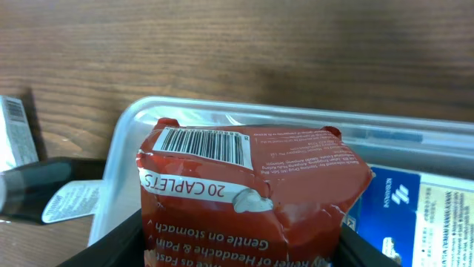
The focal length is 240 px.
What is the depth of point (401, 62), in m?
0.17
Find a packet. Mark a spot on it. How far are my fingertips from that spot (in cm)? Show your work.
Where the fingertips would meet: at (234, 220), depth ≈ 9.5 cm
Packet: at (252, 189), depth ≈ 6.3 cm
Forward = object depth − fingertip depth = 6.3 − 9.5 = -3.2 cm
Right of the fingertips ≈ 0.5 cm
Down from the fingertips ≈ -2.0 cm
Distance = √(forward² + right² + down²) = √((-3.2)² + 0.5² + (-2.0)²) = 3.8 cm
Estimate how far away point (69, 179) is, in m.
0.17
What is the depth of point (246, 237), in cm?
6.4
